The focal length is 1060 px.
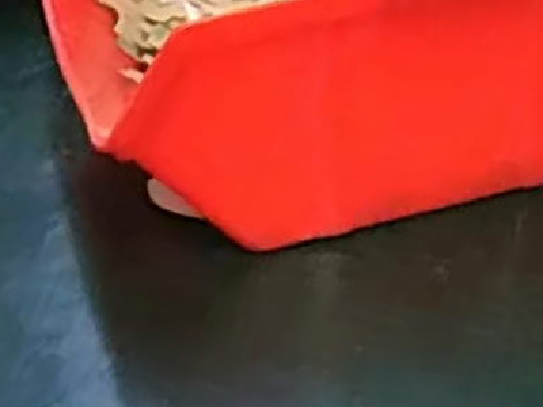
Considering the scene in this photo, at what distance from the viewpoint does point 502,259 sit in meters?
0.24

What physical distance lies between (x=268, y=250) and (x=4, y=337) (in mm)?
61

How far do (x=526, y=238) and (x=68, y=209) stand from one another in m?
0.11

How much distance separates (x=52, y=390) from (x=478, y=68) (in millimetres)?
110

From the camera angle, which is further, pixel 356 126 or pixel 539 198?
pixel 539 198

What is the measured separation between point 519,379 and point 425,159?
52 mm

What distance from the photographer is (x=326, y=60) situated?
20.9 centimetres

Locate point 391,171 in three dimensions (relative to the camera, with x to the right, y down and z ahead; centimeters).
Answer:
(2.6, -0.7, 23.8)

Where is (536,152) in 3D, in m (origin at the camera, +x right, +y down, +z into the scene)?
(0.059, -0.012, 0.247)

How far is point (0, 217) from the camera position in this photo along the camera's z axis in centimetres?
25.9

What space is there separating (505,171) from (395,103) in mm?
38

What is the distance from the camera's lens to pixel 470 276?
234mm

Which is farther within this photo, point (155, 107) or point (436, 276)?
point (436, 276)

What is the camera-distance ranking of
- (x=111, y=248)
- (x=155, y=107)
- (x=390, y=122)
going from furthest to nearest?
(x=111, y=248) > (x=390, y=122) > (x=155, y=107)

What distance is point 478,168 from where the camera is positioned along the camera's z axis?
24.5cm

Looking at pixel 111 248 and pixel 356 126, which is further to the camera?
pixel 111 248

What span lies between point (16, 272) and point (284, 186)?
6.4cm

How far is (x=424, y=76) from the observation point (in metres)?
0.22

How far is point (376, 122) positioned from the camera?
227 mm

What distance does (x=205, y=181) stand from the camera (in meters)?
0.22

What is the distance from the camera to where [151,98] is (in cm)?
20.5

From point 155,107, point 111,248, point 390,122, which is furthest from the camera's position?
point 111,248

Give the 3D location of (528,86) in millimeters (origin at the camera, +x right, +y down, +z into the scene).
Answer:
(54, -25, 232)
